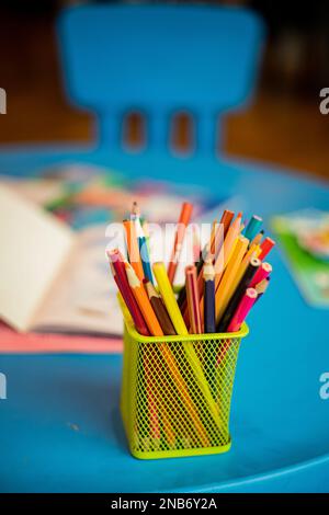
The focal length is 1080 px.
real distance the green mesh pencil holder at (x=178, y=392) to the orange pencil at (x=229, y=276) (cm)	10.4
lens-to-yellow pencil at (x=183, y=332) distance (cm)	86.3
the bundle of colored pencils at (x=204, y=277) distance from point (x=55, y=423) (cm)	20.2
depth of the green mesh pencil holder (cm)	87.7
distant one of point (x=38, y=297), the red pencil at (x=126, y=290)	point (x=38, y=297)
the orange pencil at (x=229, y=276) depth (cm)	86.0
